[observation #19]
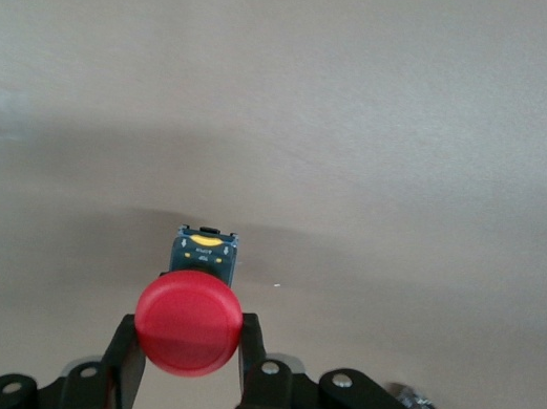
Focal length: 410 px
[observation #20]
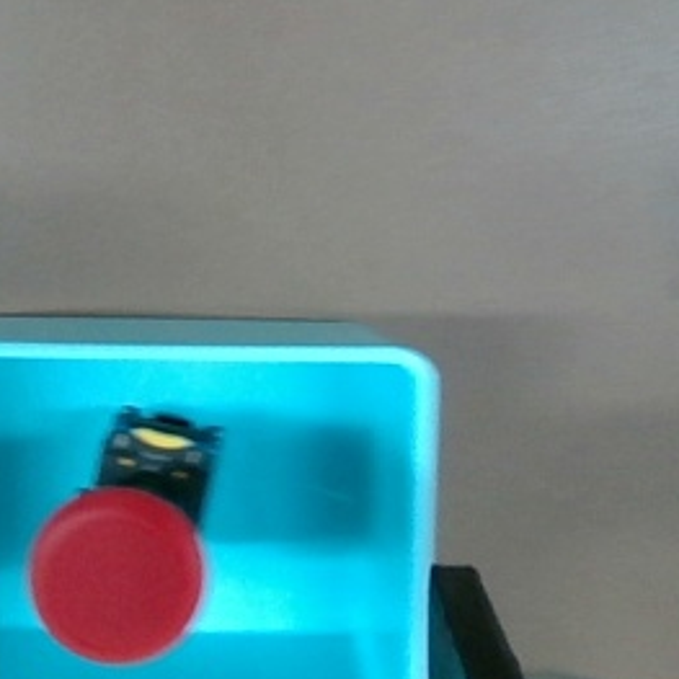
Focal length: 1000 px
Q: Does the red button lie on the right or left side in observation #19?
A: left
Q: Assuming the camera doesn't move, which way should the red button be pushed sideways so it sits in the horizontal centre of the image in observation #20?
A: right
